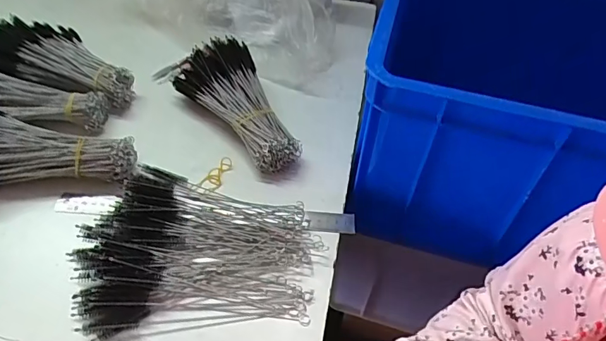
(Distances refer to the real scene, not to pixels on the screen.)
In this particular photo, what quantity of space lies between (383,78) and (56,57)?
0.446m

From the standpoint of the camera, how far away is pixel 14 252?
462 millimetres

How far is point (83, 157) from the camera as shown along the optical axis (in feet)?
1.649

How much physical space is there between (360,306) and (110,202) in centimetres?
45.4

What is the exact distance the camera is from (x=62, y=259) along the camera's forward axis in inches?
17.72

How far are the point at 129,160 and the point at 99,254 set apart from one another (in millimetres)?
122

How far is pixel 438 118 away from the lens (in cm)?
43.2

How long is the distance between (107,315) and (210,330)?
0.305ft

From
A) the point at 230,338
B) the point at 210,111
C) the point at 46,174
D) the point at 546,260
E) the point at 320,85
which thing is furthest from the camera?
the point at 320,85

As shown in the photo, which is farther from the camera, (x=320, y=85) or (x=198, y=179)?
(x=320, y=85)

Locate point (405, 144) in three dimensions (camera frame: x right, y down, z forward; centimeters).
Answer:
(10.7, -2.7, 47.7)

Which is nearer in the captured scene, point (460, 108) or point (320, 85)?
point (460, 108)

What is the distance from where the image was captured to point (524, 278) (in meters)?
0.310

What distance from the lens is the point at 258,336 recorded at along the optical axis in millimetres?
420

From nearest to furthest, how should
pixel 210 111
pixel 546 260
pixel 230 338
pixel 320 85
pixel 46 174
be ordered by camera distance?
pixel 546 260 → pixel 230 338 → pixel 46 174 → pixel 210 111 → pixel 320 85

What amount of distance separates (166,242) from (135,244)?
2.9cm

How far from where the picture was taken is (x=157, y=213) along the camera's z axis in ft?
1.567

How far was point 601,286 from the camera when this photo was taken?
0.256m

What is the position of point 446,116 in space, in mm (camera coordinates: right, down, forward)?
(134, -51, 426)

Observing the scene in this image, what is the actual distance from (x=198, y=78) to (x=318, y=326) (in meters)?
0.354

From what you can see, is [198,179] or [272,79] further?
[272,79]

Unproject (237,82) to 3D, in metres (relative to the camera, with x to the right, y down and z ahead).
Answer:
(-0.084, -0.114, 0.589)

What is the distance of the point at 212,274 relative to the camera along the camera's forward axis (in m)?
0.447
